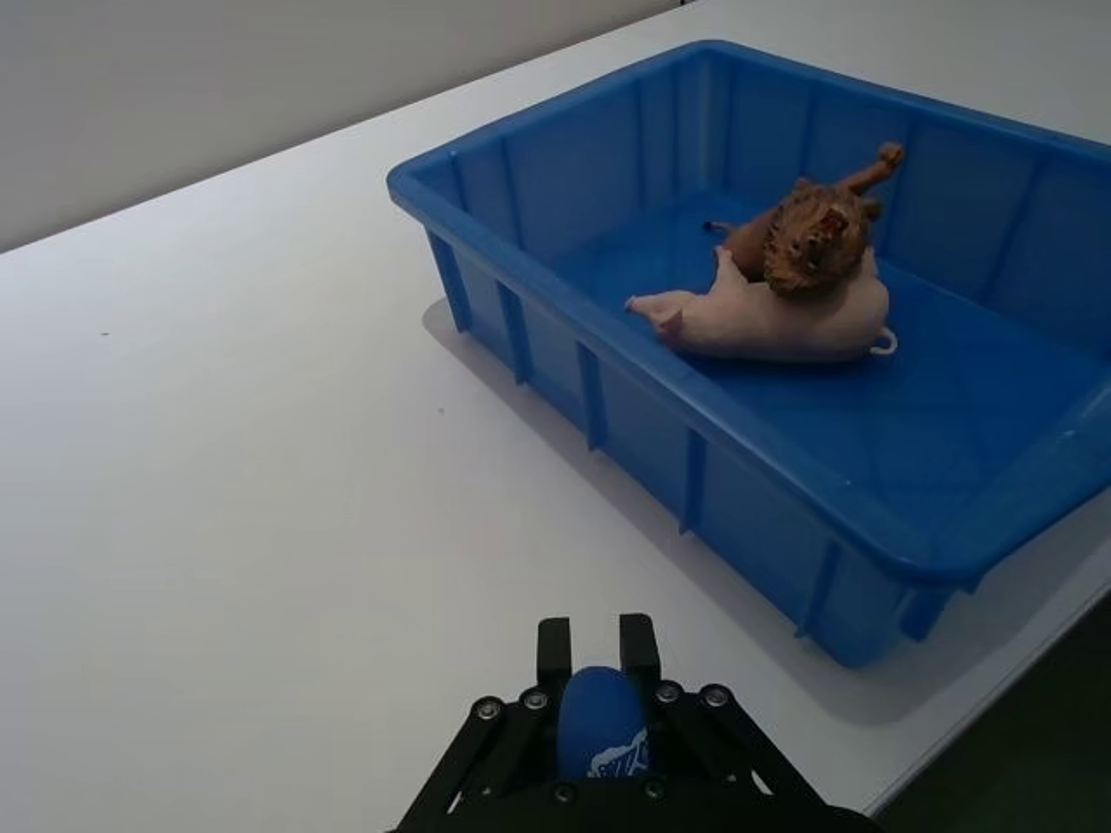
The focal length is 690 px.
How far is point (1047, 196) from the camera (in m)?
0.230
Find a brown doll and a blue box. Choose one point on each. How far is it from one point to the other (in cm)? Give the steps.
Brown doll: at (808, 242), depth ≈ 21.5 cm
Blue box: at (1000, 195), depth ≈ 24.1 cm
Difference across the image ≈ 8.2 cm
Depth difference = 24.1 - 21.5 = 2.6 cm
Straight-line distance = sqrt(difference across the image^2 + depth difference^2) = sqrt(8.2^2 + 2.6^2) = 8.6 cm
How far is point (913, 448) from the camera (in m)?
0.221
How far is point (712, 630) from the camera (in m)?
0.198
